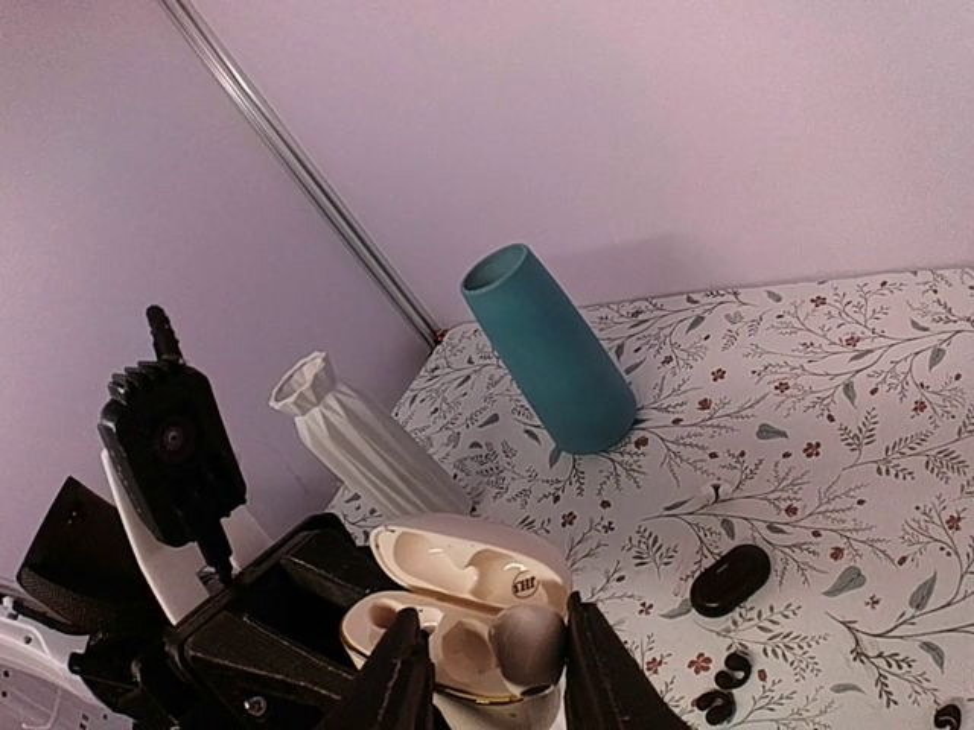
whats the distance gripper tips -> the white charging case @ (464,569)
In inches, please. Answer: Approx. 0.7 in
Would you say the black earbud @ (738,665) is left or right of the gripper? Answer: Right
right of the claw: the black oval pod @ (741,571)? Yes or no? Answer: Yes
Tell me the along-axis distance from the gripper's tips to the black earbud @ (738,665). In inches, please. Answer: Approx. 4.3 in
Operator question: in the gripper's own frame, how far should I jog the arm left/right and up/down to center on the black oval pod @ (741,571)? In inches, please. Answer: Right 7.2 in; down 7.5 in
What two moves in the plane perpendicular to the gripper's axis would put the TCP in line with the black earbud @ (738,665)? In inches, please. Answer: Right 6.8 in; down 8.9 in
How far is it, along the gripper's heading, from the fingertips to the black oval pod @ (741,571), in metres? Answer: Approx. 0.168 m
